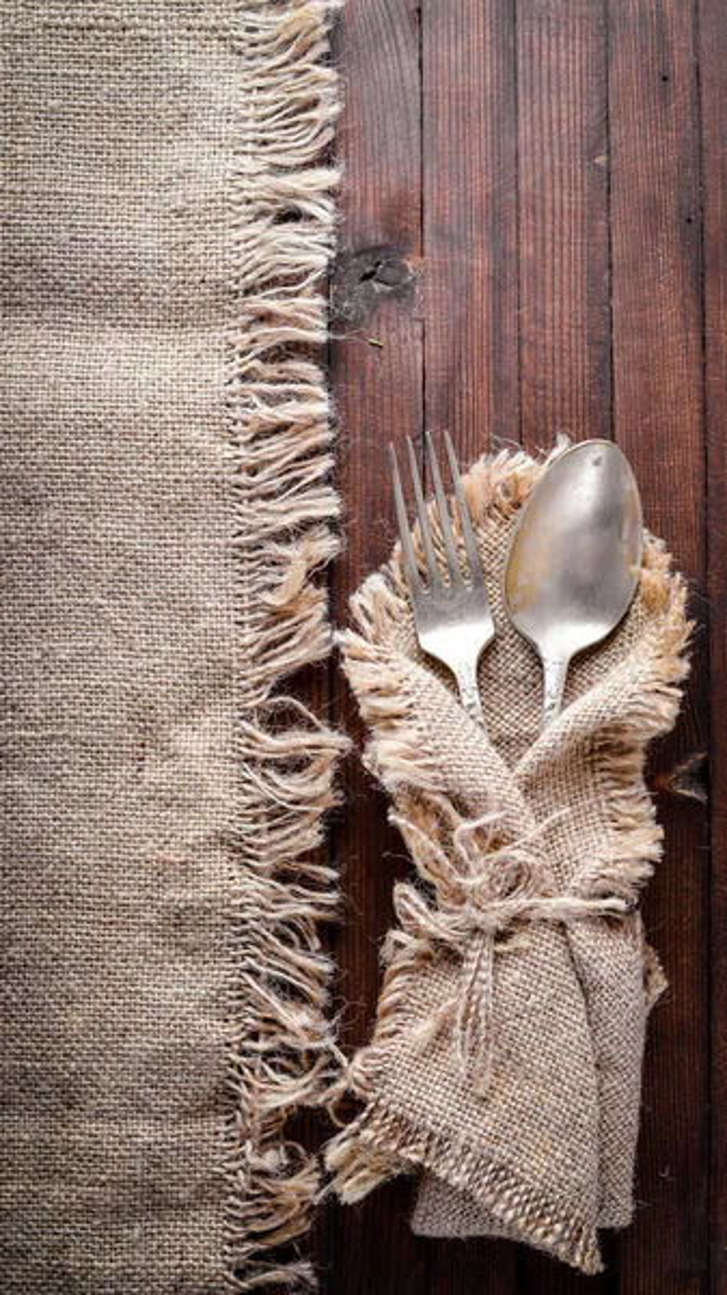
Q: distance camera the burlap napkin wrapping cutlery at column 510, row 914
Round it.
A: 57 cm
Q: Depth estimate for the knotted string, please. Round it.
A: 57 cm
Q: Width of the spoon at column 574, row 560 please. Round it.
A: 4 cm
Q: Say the depth of the spoon at column 574, row 560. Round it.
A: 59 cm
Q: What's the distance to the silver fork at column 449, row 590 from the camera position? Round it.
A: 59 cm
